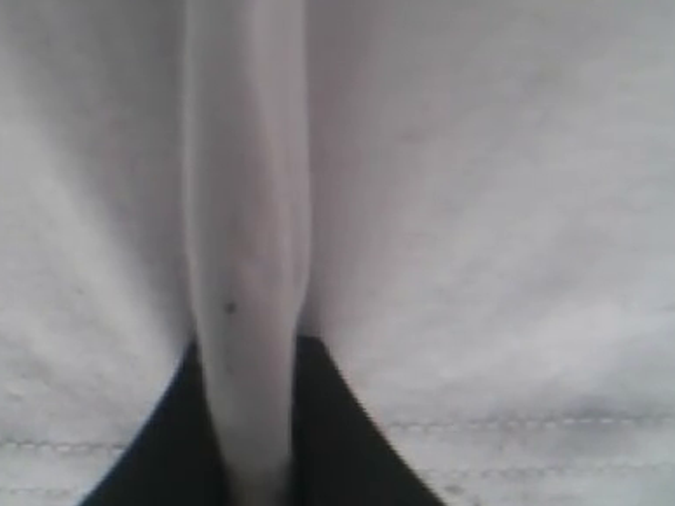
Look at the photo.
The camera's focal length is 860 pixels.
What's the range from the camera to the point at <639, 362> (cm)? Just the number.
13.6
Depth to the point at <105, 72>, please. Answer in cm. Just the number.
11.3
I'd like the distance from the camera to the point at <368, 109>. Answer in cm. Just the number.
11.6
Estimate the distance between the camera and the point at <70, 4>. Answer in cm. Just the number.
10.9
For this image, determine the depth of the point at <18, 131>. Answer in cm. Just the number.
11.7
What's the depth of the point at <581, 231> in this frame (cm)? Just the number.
12.7
